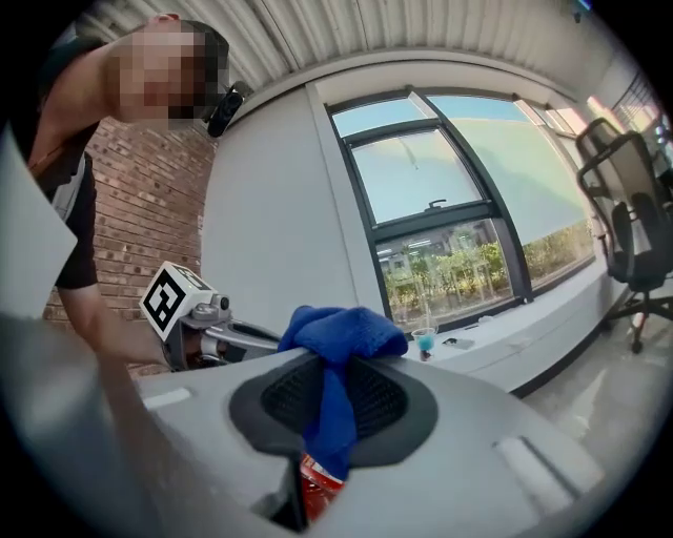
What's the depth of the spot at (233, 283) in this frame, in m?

0.835 metres

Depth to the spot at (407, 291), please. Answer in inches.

36.6 inches

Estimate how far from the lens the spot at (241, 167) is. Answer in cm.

98.0 centimetres

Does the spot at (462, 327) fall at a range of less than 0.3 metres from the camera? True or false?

false

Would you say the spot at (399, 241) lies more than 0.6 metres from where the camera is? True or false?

true

